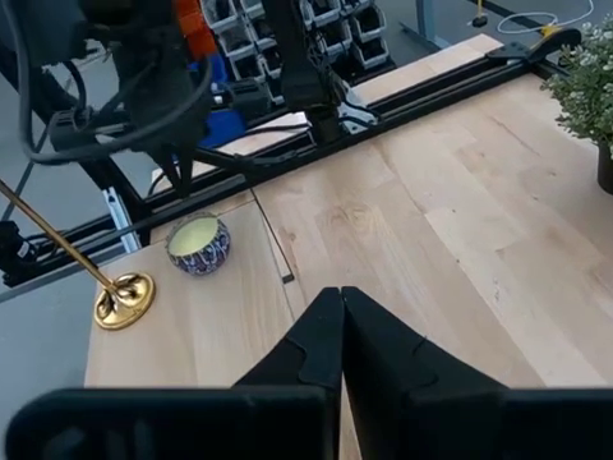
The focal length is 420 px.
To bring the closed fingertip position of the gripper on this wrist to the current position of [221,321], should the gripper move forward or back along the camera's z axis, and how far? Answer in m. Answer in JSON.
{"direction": "forward", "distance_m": 0.254}

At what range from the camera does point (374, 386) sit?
0.235 ft

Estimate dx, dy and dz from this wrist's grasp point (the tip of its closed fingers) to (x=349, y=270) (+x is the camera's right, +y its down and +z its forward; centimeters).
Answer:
(4.8, 3.4, 43.7)

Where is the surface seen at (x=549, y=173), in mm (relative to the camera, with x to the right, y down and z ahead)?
(326, -76, 558)

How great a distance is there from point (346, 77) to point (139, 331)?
2177mm

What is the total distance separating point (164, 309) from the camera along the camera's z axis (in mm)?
393

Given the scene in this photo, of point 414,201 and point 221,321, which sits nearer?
point 221,321

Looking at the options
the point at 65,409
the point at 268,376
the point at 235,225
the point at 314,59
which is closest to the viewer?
the point at 65,409

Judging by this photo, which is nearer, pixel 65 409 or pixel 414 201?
pixel 65 409

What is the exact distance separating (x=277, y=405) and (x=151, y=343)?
374mm

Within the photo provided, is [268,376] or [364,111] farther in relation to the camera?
[364,111]

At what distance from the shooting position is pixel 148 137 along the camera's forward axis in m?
0.30

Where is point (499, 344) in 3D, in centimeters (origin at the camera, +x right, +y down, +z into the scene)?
(19.8, 11.7, 42.6)

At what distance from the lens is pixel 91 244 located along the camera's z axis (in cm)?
69.6

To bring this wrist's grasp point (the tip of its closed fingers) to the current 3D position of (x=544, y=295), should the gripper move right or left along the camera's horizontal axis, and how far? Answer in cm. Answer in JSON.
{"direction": "right", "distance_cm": 24.8}

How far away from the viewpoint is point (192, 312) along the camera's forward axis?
1.248 ft

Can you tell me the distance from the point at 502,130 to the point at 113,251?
651mm

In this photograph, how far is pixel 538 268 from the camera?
0.47 m

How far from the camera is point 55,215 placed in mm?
2444

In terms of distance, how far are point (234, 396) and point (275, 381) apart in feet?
0.09

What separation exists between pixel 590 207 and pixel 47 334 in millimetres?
2025

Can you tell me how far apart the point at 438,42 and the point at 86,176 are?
2350 mm

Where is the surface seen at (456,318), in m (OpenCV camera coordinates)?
(0.165, 0.098, 0.457)

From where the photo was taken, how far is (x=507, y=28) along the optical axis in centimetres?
244.5

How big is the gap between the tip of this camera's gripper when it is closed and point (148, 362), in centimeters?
30.3

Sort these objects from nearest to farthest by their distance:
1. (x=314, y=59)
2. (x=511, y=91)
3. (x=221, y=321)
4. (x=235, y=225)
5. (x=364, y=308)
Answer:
1. (x=364, y=308)
2. (x=221, y=321)
3. (x=235, y=225)
4. (x=314, y=59)
5. (x=511, y=91)

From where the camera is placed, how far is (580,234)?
0.48 meters
